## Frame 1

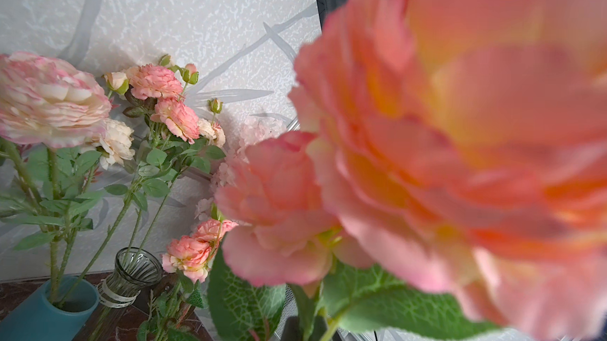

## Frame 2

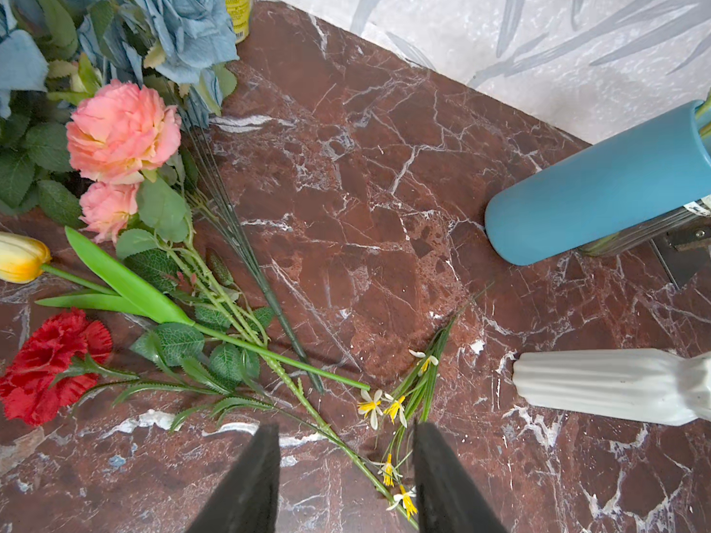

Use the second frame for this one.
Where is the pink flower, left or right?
left
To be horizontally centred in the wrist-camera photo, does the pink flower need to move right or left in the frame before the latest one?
right
